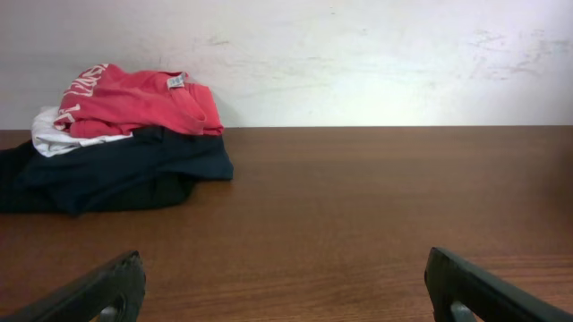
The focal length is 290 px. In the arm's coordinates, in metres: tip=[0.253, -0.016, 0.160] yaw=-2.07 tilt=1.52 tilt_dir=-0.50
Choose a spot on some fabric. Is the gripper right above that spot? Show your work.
Fabric: pixel (81, 177)
Spot straight below the gripper: below the image
Gap right in the image: about -0.242 m
Gap up in the image: about 0.227 m
Image right, in the arm's axes = (cos(yaw), sin(yaw)) = (cos(-2.07), sin(-2.07)) = (-0.479, -0.878)
Image up, in the arm's axes = (-sin(yaw), cos(yaw)) = (0.878, -0.479)
Move = gap right * image right + gap up * image up = -0.242 * (-0.479, -0.878) + 0.227 * (0.878, -0.479) = (0.315, 0.104) m
New position = tip + move = (0.253, -0.016) + (0.315, 0.104) = (0.568, 0.088) m
Distance to move = sqrt(0.315^2 + 0.104^2) = 0.332 m
Lined up (within 0.02 m)? 0.332 >= 0.02, so no
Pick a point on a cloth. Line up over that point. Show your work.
Cloth: pixel (116, 101)
Spot straight below the gripper: below the image
Gap right in the image: about -0.229 m
Gap up in the image: about 0.316 m
Image right, in the arm's axes = (cos(yaw), sin(yaw)) = (cos(-2.07), sin(-2.07)) = (-0.479, -0.878)
Image up, in the arm's axes = (-sin(yaw), cos(yaw)) = (0.878, -0.479)
Move = gap right * image right + gap up * image up = -0.229 * (-0.479, -0.878) + 0.316 * (0.878, -0.479) = (0.387, 0.050) m
New position = tip + move = (0.253, -0.016) + (0.387, 0.050) = (0.640, 0.034) m
Distance to move = sqrt(0.387^2 + 0.050^2) = 0.390 m
Lined up before the move (within 0.02 m)? 0.390 >= 0.02, so no
